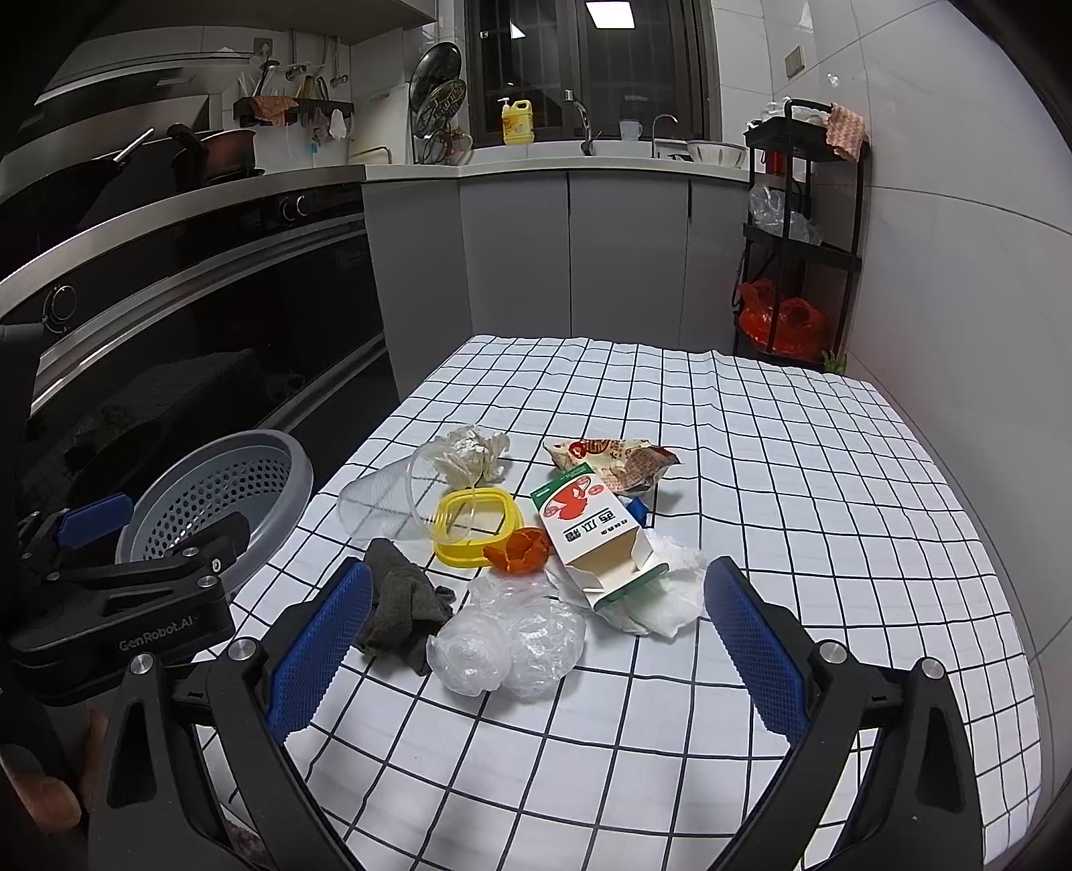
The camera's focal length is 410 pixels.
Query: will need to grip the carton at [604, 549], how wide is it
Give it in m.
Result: 0.049 m
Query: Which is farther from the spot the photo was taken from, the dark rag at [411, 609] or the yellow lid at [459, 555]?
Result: The yellow lid
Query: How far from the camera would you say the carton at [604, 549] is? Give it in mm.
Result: 232 mm
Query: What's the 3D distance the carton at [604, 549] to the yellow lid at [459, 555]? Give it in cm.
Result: 11.1 cm
